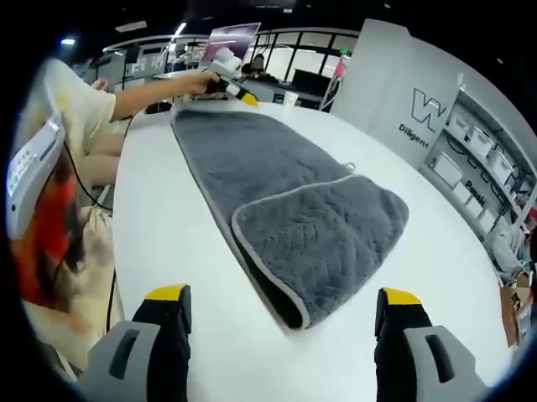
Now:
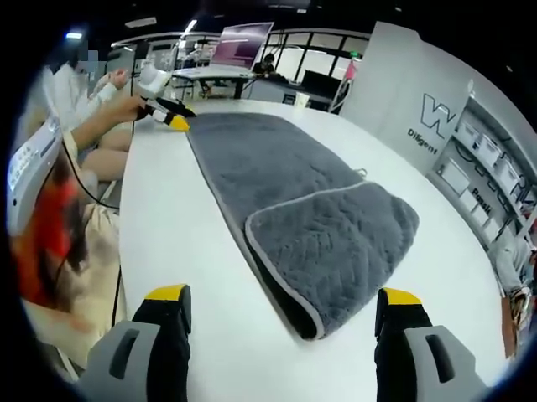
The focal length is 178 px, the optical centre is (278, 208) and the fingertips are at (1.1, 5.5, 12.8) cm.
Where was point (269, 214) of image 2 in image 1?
[254, 208]
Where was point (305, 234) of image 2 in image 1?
[290, 226]
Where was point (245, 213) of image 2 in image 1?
[232, 208]
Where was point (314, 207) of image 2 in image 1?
[300, 200]
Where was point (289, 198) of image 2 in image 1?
[274, 193]
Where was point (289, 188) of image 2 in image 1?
[274, 183]
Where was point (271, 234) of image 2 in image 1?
[256, 227]
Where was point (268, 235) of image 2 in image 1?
[254, 228]
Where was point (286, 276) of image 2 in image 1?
[271, 266]
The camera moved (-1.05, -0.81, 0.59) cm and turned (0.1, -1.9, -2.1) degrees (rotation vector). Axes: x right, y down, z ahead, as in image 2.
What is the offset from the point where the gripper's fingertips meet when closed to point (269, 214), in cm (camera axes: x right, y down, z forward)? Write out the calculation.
Match in image 1: (254, 208)
Lens distortion: small
Without the rotation = (254, 208) rotated by (-0.1, 1.9, 2.1) degrees = (260, 208)
Parallax in x = 260 - 269 = -9 px, too small to triangulate
Estimated depth: about 20.8 cm
Right of the camera = (x - centre x) * depth / focal length = (269 - 278) * 20.8 / 178 = -1.1 cm
Down from the camera = (y - centre y) * depth / focal length = (214 - 208) * 20.8 / 178 = 0.7 cm
Offset = (right, down, depth) - fingertips = (-1.1, 0.7, 20.8) - (1.1, 5.5, 12.8) = (-2.2, -4.8, 8.0) cm
If I closed now, would that point be between the fingertips? no
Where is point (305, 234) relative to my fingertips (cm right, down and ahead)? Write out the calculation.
Match in image 1: (290, 226)
Lens distortion: small
Without the rotation = (290, 226) rotated by (-0.1, 1.9, 2.1) degrees = (295, 227)
Parallax in x = 295 - 305 = -10 px
Pixels from centre = 295 - 278 = 17 px
Depth = (focal length * move right - pixels from centre * move ahead) / parallax = (178 * (-1.05) - 17 * 0.59) / (-10) = (-186.9 - 10.03) / (-10) = -196.93 / (-10) = 19.7 cm
Right of the camera = (x - centre x) * depth / focal length = (305 - 278) * 19.7 / 178 = 3.0 cm
Down from the camera = (y - centre y) * depth / focal length = (234 - 208) * 19.7 / 178 = 2.9 cm
Offset = (right, down, depth) - fingertips = (3.0, 2.9, 19.7) - (1.1, 5.5, 12.8) = (1.9, -2.6, 6.9) cm
If I closed now, would that point be between the fingertips? no
